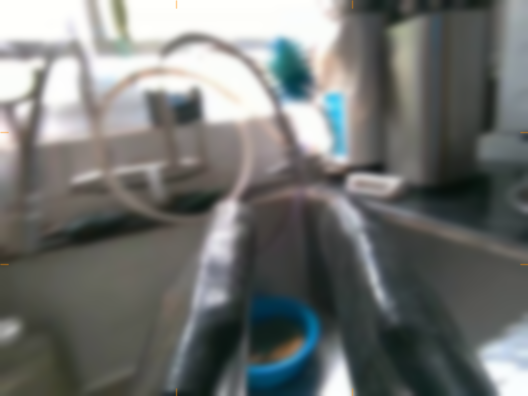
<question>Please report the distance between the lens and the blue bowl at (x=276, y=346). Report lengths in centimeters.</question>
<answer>48.4</answer>
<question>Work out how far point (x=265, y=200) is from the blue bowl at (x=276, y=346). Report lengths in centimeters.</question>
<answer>22.5</answer>
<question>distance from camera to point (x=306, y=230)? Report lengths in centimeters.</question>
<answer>57.5</answer>
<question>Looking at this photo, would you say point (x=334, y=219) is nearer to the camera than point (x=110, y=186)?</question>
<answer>Yes.</answer>
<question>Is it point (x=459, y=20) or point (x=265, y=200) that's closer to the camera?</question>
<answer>point (x=459, y=20)</answer>
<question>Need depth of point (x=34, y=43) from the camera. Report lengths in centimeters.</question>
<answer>44.7</answer>
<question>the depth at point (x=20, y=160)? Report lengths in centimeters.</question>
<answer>28.9</answer>
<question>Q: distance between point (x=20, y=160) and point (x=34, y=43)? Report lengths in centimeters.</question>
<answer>25.2</answer>
